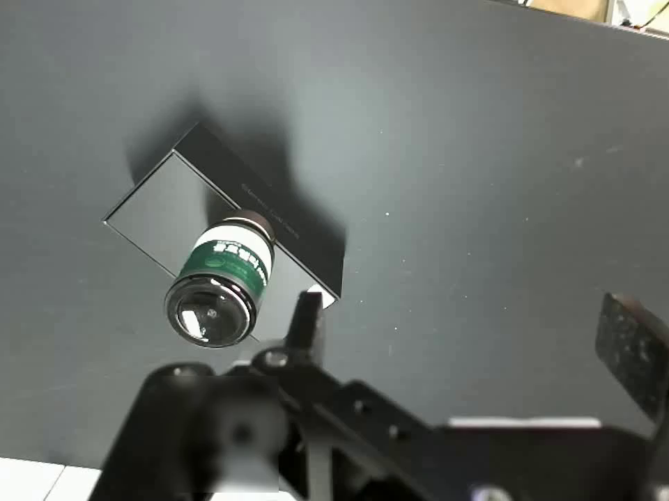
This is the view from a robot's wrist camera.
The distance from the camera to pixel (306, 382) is 10.6cm.
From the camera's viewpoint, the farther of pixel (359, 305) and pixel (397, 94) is pixel (359, 305).
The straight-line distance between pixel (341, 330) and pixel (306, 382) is 50.4cm.
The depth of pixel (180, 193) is 44.0cm.
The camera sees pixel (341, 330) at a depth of 60.5cm.
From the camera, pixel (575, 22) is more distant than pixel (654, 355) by 29.8cm.
